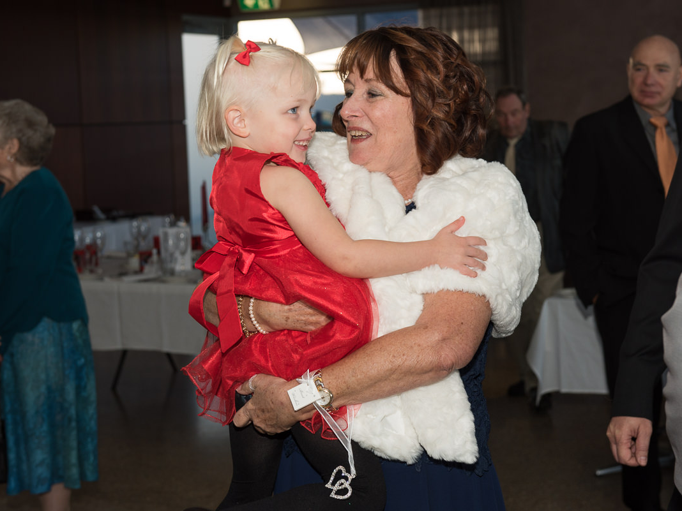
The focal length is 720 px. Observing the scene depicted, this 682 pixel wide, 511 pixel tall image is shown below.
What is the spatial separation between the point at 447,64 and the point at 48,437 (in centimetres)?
240

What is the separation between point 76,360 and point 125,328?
1.24 m

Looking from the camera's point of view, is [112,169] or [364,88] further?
[112,169]

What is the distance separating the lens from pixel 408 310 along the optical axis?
4.75 feet

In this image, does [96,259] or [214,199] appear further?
[96,259]

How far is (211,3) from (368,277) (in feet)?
28.8

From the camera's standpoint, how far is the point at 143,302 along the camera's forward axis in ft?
13.8

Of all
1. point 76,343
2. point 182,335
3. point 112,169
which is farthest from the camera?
point 112,169

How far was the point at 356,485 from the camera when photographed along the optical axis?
4.59 feet

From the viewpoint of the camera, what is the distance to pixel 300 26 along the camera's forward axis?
32.1ft

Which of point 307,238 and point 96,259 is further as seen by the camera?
point 96,259

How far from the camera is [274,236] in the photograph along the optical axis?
59.5 inches

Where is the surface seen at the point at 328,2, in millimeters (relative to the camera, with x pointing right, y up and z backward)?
(-167, 3390, -9593)

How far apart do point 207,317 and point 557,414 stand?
349 cm

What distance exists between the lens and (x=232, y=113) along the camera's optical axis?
1.64 m

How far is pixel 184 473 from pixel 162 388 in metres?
1.63

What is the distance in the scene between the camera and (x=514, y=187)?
5.03 feet

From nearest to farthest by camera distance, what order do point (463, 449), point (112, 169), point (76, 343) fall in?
point (463, 449)
point (76, 343)
point (112, 169)

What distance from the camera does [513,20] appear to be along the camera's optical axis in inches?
345

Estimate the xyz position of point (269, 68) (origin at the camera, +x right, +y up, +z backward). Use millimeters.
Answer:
(-161, 419, -1601)

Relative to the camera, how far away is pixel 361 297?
1.47 metres

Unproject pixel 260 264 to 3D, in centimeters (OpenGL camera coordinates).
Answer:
(-17, -2, -155)

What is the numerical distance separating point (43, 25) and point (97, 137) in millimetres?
1267
